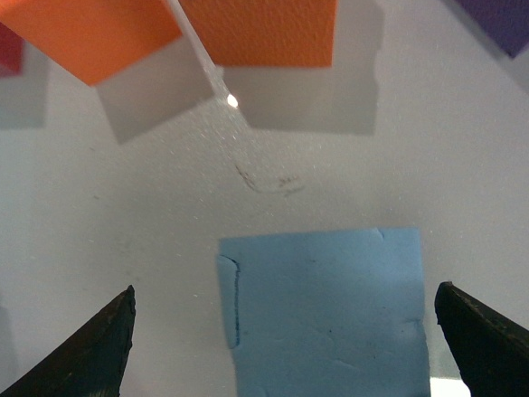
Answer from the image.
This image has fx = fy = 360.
What about the orange cube at 96,33, within 9.7 centimeters of the jaw tips?

No.

